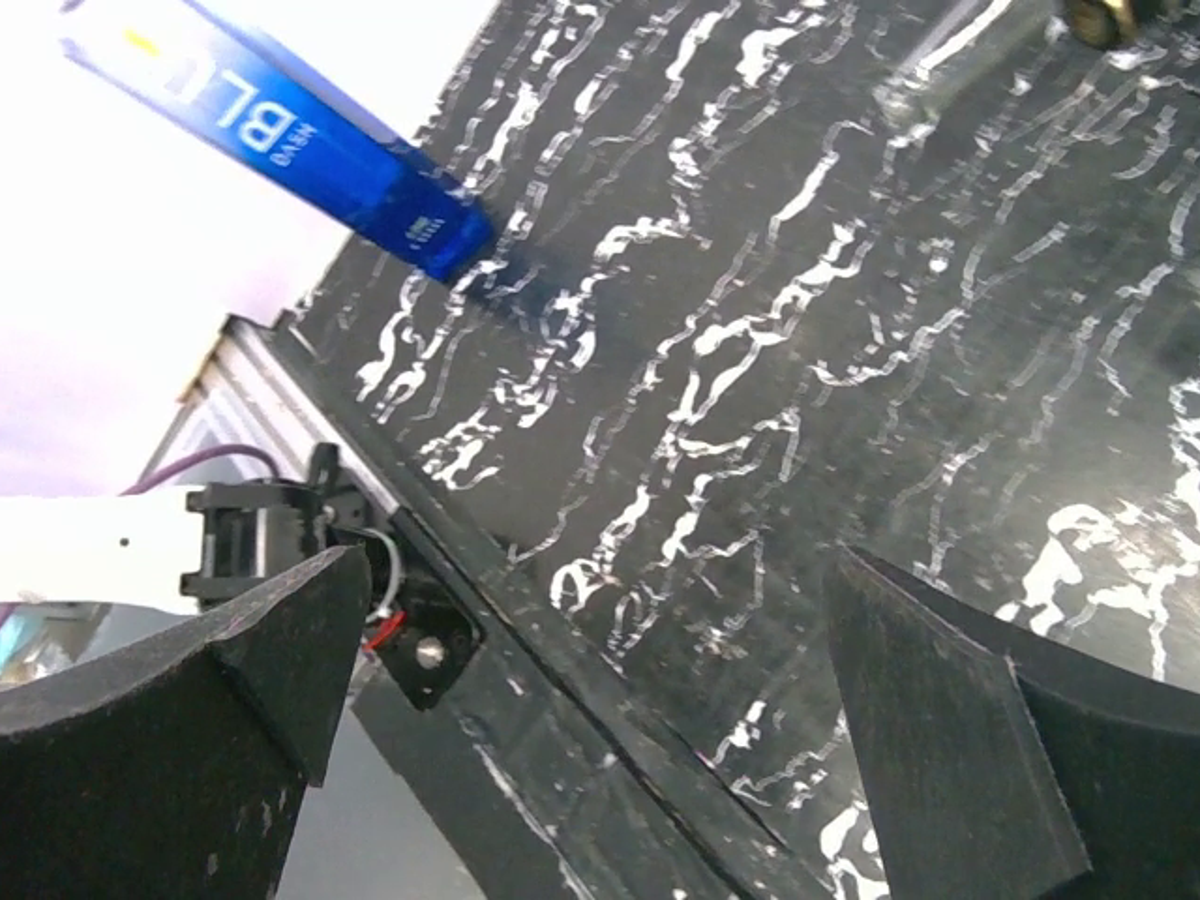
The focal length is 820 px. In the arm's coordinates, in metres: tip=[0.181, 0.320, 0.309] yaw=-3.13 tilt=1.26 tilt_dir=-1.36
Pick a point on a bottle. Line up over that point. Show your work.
Bottle: pixel (167, 47)
Where the gripper would land: (913, 666)
Gap right in the picture ≈ -0.275 m
Gap up in the picture ≈ 0.301 m
Picture right, in the arm's axes = (cos(yaw), sin(yaw)) = (cos(-3.13), sin(-3.13)) = (-1.000, -0.012)
Picture up, in the arm's axes = (-sin(yaw), cos(yaw)) = (0.012, -1.000)
Move = gap right · picture right + gap up · picture up = -0.275 · (-1.000, -0.012) + 0.301 · (0.012, -1.000) = (0.279, -0.298) m
Target = tip + move = (0.181, 0.320) + (0.279, -0.298) = (0.460, 0.022) m
Distance to move = √(0.279² + (-0.298)²) = 0.408 m
Lined up before moving (within 0.02 m)? 0.408 ≥ 0.02, so no
